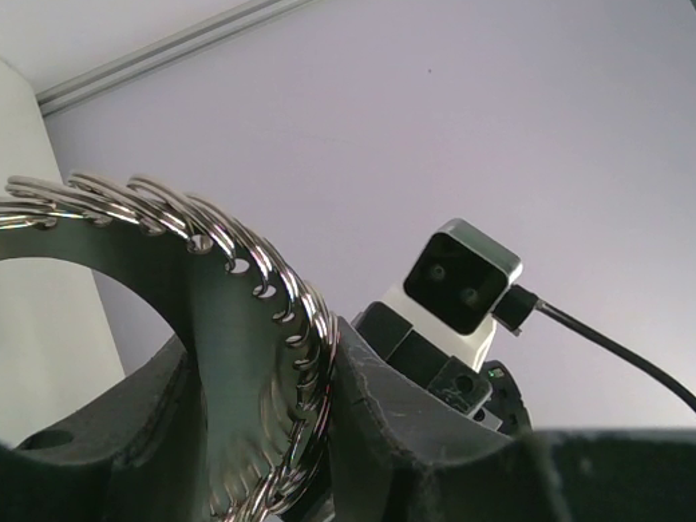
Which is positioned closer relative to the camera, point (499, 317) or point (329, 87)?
point (499, 317)

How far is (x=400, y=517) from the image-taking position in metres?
0.07

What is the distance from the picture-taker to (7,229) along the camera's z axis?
8.5cm

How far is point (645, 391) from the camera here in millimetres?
804

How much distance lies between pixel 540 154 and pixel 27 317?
2.267 feet

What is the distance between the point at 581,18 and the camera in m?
0.87

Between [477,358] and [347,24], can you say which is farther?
[347,24]

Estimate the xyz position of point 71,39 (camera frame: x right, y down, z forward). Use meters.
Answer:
(-0.384, -0.309, 0.760)

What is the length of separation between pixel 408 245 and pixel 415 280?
54.6cm

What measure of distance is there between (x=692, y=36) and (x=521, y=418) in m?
0.78

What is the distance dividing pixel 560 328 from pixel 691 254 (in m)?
0.20

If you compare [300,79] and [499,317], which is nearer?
[499,317]

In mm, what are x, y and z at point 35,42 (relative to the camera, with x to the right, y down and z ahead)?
(-423, -297, 733)

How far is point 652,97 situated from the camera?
2.810ft

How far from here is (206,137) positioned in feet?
2.78

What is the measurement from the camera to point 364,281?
81.8 centimetres

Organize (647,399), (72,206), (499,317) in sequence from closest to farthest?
(72,206) → (499,317) → (647,399)

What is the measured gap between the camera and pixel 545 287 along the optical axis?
0.82m

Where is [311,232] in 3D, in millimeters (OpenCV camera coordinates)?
(-55, -41, 828)

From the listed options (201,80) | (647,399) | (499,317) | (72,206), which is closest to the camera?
(72,206)

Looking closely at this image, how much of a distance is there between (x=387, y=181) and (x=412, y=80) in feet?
0.51

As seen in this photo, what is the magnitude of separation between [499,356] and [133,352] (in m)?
0.51

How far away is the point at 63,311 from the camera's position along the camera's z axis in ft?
2.09
